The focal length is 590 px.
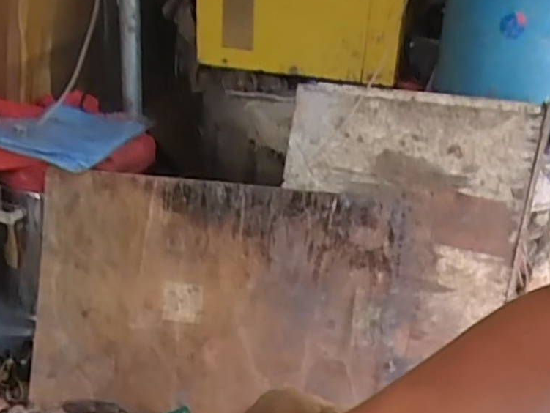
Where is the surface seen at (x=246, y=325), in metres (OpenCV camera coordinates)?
(-0.056, 0.233, 1.133)

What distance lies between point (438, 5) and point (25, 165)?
0.951m

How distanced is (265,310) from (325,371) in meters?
0.167

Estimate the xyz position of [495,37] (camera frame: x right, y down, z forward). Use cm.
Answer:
(42.4, -32.3, 114.7)

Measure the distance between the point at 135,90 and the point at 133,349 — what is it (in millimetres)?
728

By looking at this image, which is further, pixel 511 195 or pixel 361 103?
pixel 361 103

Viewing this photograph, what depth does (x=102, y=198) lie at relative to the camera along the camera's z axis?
3.846 ft

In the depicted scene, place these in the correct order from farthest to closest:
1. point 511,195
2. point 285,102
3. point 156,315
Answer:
point 285,102 → point 156,315 → point 511,195

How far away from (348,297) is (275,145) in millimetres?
435

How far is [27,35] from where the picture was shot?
1389mm

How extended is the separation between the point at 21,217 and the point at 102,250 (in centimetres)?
22.2

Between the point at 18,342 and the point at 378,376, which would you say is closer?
the point at 378,376

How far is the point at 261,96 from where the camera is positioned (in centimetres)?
147.6

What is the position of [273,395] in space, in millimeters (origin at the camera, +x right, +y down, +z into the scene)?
(-1, 192, 585)

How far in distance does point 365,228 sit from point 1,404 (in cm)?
83.0

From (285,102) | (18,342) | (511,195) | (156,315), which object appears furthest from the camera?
(285,102)

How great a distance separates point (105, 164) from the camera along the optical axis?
1248mm

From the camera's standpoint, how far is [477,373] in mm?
359

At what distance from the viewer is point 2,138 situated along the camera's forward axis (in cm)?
116.1

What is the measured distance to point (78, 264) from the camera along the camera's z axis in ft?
3.896

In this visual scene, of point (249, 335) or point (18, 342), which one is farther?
point (18, 342)

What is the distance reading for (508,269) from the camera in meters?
1.049

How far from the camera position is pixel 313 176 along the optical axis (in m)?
1.197
